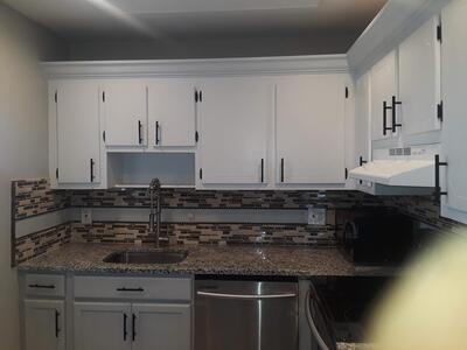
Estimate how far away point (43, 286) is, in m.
2.24
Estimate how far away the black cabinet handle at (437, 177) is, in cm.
116.2
